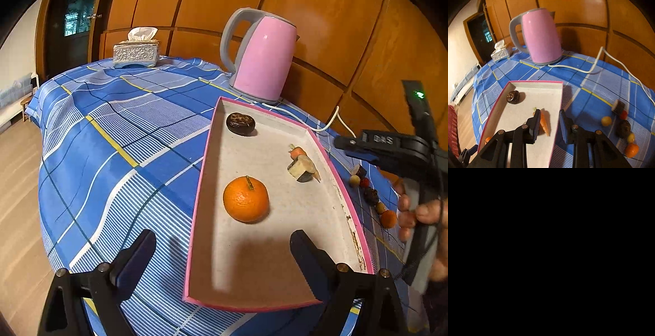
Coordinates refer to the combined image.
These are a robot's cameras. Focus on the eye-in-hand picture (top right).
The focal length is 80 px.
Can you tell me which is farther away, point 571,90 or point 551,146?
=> point 571,90
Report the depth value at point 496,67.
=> 44.4 cm
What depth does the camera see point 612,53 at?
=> 24.0 cm
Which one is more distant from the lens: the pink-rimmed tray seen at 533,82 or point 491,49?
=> point 491,49
